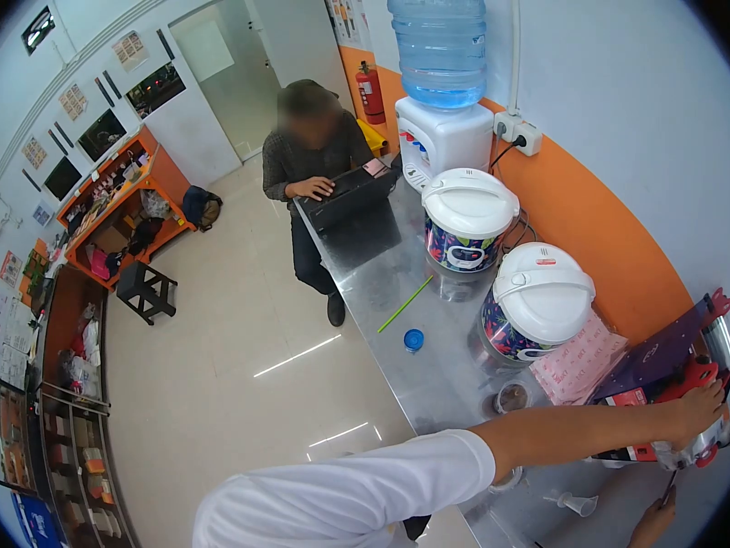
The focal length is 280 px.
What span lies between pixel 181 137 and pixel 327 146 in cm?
182.1

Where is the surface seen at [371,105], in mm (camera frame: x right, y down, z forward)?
(46, -918, 1332)

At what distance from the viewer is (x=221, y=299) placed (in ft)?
6.01

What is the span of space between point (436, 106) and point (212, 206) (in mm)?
2181

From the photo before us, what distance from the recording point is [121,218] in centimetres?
208.8

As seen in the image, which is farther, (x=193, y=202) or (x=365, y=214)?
(x=193, y=202)

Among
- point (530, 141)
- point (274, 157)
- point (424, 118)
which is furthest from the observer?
point (274, 157)

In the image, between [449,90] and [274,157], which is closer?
[449,90]

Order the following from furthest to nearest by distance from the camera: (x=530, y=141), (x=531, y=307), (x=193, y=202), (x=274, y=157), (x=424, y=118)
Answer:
(x=193, y=202) → (x=274, y=157) → (x=424, y=118) → (x=530, y=141) → (x=531, y=307)

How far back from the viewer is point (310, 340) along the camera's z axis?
1.72 metres

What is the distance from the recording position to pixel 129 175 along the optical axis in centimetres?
160.8

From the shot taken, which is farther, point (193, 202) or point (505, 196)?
point (193, 202)

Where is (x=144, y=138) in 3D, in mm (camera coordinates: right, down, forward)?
(-1889, -1189, 1630)

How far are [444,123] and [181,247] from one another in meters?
2.56

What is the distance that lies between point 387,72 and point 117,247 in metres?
3.09

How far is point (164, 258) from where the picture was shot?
7.421 feet

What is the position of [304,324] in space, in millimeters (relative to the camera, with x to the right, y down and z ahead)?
(-375, 317, 1705)

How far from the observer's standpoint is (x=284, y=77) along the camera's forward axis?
1.61 meters

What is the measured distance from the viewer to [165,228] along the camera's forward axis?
217.8 cm

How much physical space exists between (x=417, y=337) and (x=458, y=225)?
1.040 feet

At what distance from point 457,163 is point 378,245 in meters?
0.38

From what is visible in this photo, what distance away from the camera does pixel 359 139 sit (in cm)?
120.1

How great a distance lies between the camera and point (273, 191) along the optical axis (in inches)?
47.43
